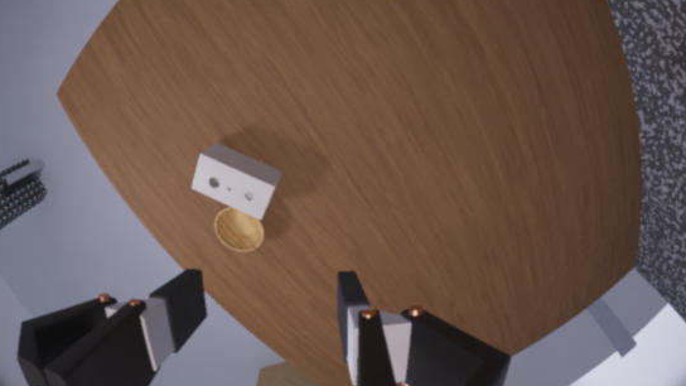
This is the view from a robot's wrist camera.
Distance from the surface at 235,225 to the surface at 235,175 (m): 0.121 meters
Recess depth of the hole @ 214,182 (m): 0.018 meters
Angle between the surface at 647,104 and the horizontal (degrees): 90°
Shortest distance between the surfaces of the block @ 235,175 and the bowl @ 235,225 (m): 0.010 meters
